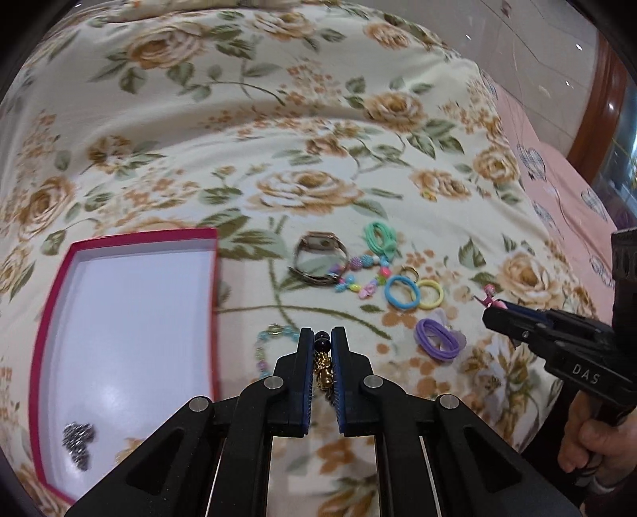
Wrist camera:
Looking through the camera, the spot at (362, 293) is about 0.24m away.
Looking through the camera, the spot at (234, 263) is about 0.25m away.
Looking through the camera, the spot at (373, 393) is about 0.07m away.
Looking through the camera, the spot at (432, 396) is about 0.17m away.
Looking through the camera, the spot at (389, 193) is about 0.37m away.
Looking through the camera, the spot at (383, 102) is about 0.50m away.
